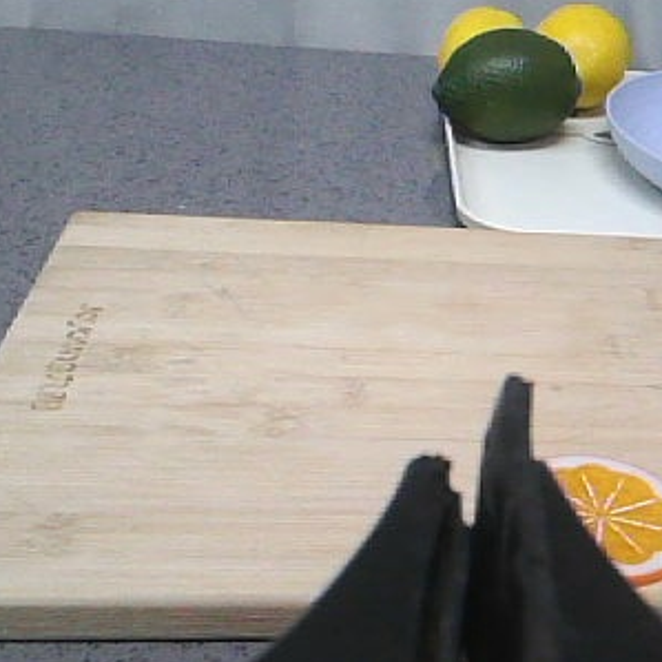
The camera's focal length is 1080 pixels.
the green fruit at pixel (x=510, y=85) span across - 7.6 cm
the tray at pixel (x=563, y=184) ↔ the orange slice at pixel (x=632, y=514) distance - 30.3 cm
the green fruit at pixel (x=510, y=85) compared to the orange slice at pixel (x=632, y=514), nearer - The orange slice
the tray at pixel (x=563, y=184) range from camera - 61.8 cm
